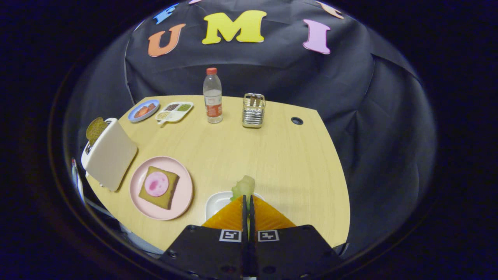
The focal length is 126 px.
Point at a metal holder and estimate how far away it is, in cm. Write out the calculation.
Position in the image: (254, 111)
Endpoints: (243, 110), (264, 111)
Size in the image = √((264 − 243)² + (111 − 110)²) = 21 px
True size ≈ 7.3 cm
Distance from the camera = focal length × true size ÷ size in the image = 126 × 7.3 ÷ 21 = 43.8 cm
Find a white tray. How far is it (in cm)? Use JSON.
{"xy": [216, 203], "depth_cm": 24.6}
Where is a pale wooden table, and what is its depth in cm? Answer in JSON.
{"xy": [272, 155], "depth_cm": 36.8}
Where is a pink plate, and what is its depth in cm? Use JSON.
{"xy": [183, 194], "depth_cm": 24.2}
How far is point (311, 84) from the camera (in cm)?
63.6
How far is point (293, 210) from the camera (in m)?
0.242
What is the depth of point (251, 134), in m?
0.436
